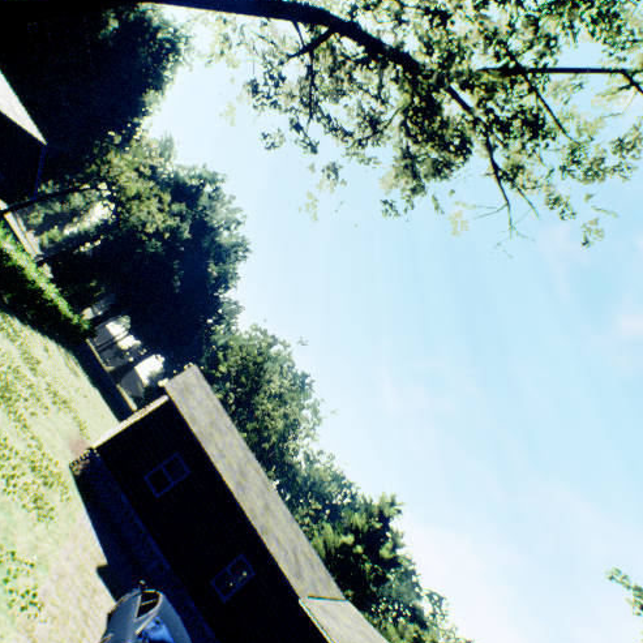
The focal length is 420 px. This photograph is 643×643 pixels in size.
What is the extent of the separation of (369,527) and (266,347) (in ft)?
92.6

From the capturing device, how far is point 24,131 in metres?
22.3

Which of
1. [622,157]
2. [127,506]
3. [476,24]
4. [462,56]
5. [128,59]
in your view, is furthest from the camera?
[128,59]

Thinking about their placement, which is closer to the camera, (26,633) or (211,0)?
(26,633)

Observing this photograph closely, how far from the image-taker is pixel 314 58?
561 inches

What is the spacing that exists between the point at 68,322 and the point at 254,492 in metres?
29.5

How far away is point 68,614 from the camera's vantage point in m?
8.90

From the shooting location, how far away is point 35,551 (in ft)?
29.9

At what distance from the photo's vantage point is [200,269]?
6743cm

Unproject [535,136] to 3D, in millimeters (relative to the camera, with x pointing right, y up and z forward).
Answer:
(6240, 5509, 12703)

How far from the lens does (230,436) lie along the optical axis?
69.3ft

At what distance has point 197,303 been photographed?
2862 inches

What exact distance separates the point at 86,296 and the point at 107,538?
128 ft

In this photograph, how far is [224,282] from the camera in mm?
75533

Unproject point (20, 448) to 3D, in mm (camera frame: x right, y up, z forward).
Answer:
(-9013, -3755, 11862)

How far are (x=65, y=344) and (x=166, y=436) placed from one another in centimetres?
2998

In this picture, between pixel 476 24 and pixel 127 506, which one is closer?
pixel 476 24

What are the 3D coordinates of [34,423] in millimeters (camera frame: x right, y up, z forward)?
(-10607, -3728, 14659)

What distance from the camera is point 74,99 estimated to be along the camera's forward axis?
54101mm

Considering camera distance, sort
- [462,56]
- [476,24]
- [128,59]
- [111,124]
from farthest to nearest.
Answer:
1. [111,124]
2. [128,59]
3. [476,24]
4. [462,56]

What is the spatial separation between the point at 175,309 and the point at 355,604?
1940 inches

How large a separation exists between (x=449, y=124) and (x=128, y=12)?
6518 centimetres

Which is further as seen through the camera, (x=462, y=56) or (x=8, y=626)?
(x=462, y=56)
